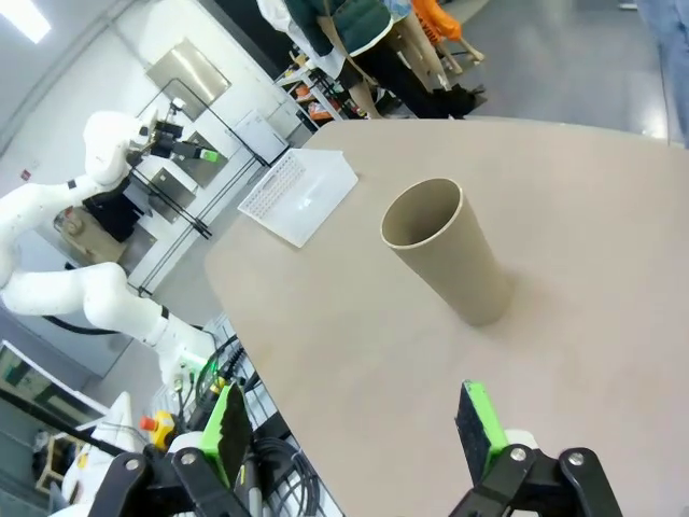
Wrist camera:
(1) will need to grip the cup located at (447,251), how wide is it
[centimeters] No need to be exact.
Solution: 7 cm.
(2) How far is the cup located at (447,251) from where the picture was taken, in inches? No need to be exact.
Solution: 13 in.
